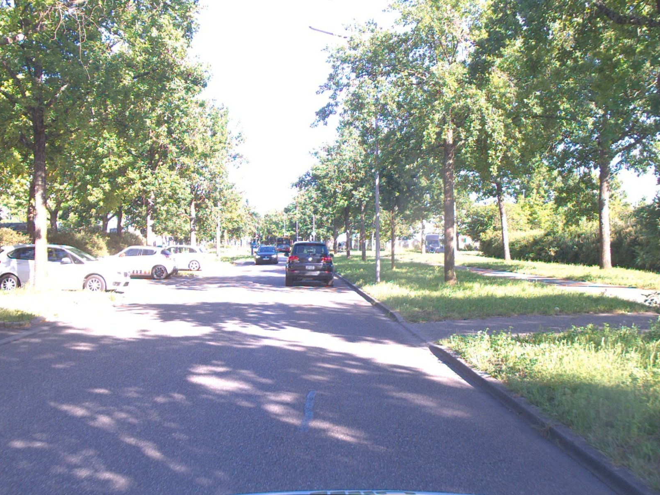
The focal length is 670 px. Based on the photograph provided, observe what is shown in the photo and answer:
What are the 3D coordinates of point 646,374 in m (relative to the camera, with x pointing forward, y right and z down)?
(6.54, 3.10, 1.19)

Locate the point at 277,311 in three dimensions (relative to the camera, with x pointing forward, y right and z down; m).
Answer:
(15.06, -1.19, 1.38)

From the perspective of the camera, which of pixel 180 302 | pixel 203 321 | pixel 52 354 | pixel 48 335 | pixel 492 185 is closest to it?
pixel 52 354

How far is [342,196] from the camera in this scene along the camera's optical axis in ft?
176

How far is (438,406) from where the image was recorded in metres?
6.47

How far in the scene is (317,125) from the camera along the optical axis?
20.2m

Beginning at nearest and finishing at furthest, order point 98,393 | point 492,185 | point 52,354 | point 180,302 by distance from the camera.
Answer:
point 98,393 < point 52,354 < point 180,302 < point 492,185

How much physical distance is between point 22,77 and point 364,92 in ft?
29.8

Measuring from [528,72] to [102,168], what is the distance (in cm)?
2425

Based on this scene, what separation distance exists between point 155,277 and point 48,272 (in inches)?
459

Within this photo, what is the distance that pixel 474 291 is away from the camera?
1752 cm

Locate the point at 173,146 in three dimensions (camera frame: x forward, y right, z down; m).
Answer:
(32.62, -7.67, -4.72)

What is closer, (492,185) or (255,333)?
(255,333)

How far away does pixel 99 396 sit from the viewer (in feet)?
22.4

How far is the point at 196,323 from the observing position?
42.5 ft

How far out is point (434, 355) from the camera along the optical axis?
939cm

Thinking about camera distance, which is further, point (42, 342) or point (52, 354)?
point (42, 342)

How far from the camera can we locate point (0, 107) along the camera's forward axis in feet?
70.5

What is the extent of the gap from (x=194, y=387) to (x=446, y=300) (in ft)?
29.8

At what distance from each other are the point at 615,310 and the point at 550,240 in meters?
30.7

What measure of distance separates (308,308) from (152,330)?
4.52 m

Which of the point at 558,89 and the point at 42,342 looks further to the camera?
the point at 558,89

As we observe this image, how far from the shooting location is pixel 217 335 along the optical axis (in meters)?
11.2
